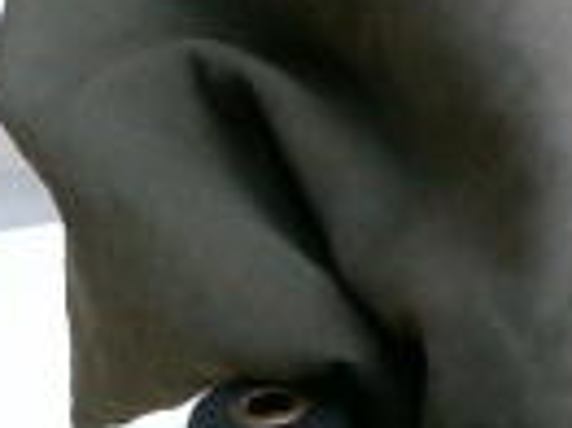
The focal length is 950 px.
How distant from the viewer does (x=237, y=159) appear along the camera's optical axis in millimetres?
85

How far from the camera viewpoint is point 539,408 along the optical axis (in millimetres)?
66

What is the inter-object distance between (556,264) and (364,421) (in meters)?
0.022

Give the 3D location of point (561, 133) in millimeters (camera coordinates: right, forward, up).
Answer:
(20, 66, 6)

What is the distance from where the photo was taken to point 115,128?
0.285 ft

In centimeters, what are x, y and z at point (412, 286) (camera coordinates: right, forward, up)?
(1.0, 7.3, -0.6)

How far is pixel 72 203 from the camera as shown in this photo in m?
0.088

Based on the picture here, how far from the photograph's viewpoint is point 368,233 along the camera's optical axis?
3.02 inches

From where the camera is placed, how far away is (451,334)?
0.070 meters

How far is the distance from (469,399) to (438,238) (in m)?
0.013

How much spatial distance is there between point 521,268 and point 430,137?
0.042 ft

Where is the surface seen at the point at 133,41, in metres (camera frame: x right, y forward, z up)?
(-0.013, 0.088, 0.015)

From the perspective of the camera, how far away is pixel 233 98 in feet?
0.277

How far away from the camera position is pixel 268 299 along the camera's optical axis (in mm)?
80

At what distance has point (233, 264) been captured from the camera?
8.1 centimetres

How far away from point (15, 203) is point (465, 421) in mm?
268
